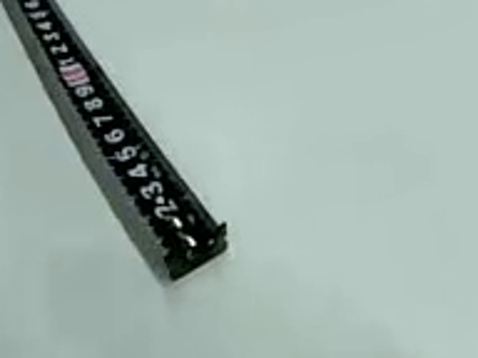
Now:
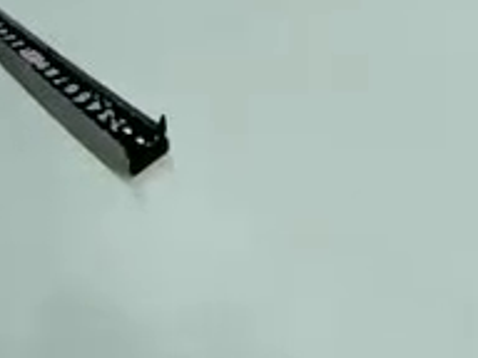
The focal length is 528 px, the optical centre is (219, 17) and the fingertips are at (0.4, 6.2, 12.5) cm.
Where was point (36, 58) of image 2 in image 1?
[62, 47]
